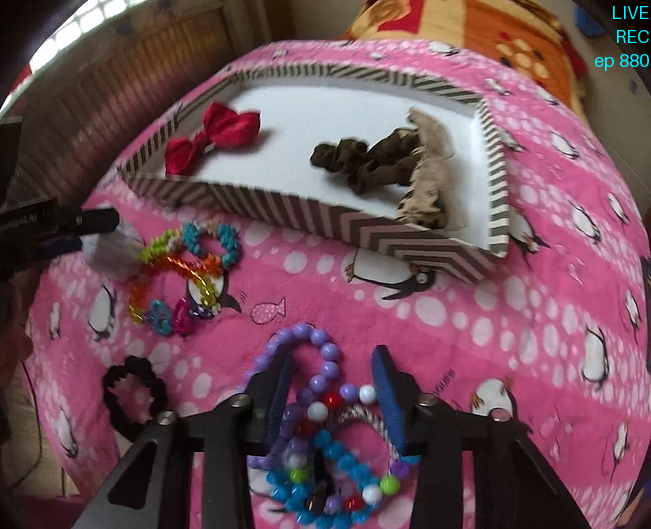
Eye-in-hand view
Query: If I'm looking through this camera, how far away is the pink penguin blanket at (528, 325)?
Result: About 12.1 centimeters.
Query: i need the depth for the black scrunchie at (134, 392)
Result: About 12.4 centimeters.
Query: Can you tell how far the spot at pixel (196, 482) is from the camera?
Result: About 10.1 centimeters.
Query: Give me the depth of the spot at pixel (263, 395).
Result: About 8.1 centimeters.
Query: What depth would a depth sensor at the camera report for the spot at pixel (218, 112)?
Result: About 19.2 centimeters.
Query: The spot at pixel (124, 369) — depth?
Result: About 12.0 centimeters.
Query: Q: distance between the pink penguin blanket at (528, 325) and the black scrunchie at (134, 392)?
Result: About 26.5 centimeters.
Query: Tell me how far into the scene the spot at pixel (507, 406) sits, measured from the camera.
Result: About 10.4 centimeters.
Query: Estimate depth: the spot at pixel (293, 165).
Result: About 18.2 centimeters.
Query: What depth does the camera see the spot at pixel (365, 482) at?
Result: About 9.4 centimeters.
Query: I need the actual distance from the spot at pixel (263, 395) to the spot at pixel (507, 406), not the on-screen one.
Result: About 13.1 centimeters.
